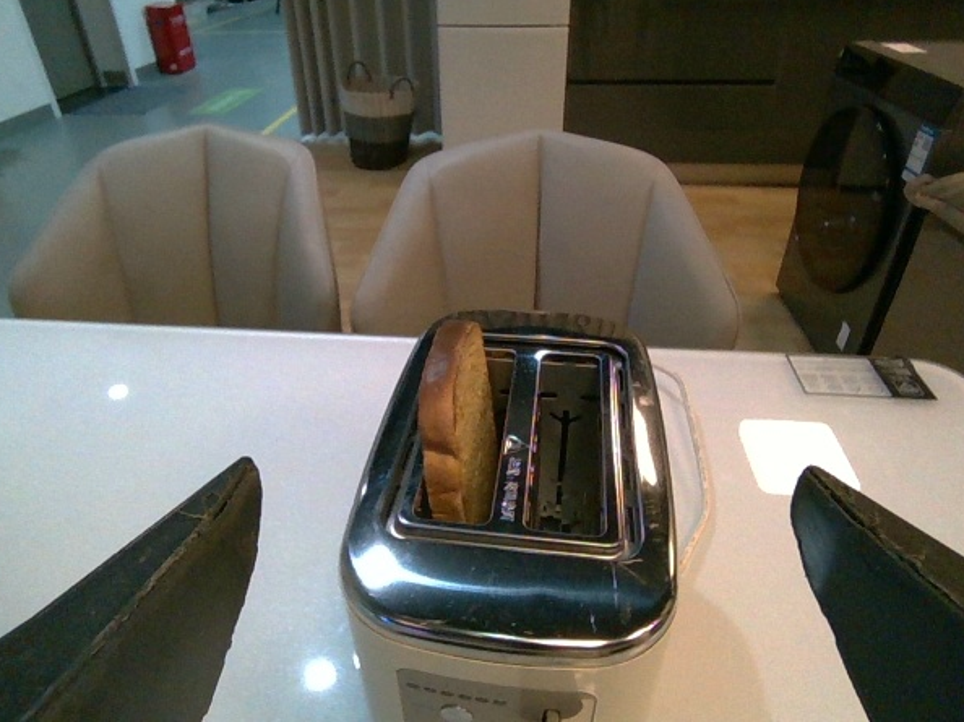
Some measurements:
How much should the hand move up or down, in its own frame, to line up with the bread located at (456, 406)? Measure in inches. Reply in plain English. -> For the arm to point straight at the bread located at (456, 406), its up/down shift in the gripper's frame is 4.8 inches down.
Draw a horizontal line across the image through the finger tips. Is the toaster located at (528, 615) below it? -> Yes.
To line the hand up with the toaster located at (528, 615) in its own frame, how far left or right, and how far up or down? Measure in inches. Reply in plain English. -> To line the gripper up with the toaster located at (528, 615) in its own frame, it should move 0.5 inches to the right and 6.0 inches down.
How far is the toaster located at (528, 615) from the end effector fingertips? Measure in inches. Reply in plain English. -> Distance from the claw tips to the toaster located at (528, 615) is estimated at 7.0 inches.
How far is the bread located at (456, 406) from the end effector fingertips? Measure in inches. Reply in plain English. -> Distance from the claw tips to the bread located at (456, 406) is estimated at 8.8 inches.
